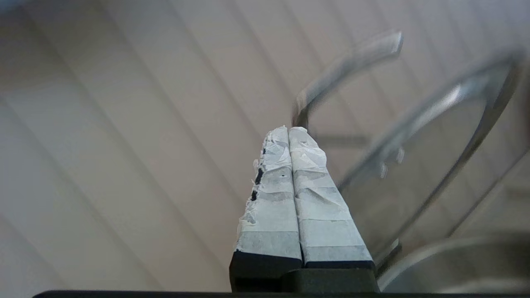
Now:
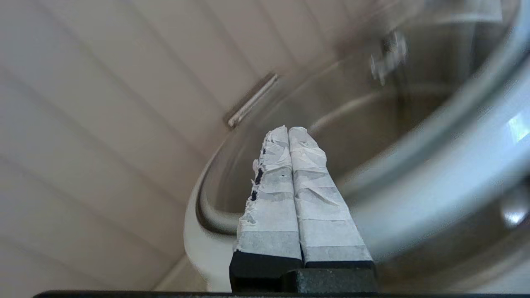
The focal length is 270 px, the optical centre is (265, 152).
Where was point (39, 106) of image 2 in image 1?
[209, 255]
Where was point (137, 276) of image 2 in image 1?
out of view
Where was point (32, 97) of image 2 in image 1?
[206, 247]
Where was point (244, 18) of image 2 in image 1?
[368, 181]
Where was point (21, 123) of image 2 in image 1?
[193, 268]
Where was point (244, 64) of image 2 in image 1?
[364, 219]
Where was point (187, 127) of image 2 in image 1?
hidden
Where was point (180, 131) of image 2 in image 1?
hidden
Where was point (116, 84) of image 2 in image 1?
hidden
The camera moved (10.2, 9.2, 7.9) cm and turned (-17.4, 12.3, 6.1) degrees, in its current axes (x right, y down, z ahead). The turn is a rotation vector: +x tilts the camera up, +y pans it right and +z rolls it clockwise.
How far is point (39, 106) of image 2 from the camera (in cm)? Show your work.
In image 1: (209, 255)
Lens distortion: small
Without the rotation = (209, 255) rotated by (17.4, -12.3, -6.1) degrees = (158, 180)
Disparity in x = 158 - 39 = 119 px
Pixels from centre = 158 - 265 = -107 px
Depth = (focal length × move right - pixels from centre × move ahead) / disparity = (270 × 10.2 - (-107) × 7.9) / 119 = (2754 - (-845.3)) / 119 = 3599.3 / 119 = 30.2 cm
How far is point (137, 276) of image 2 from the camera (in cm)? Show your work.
In image 1: out of view, so can't triangulate
Depth ≈ 40.7 cm
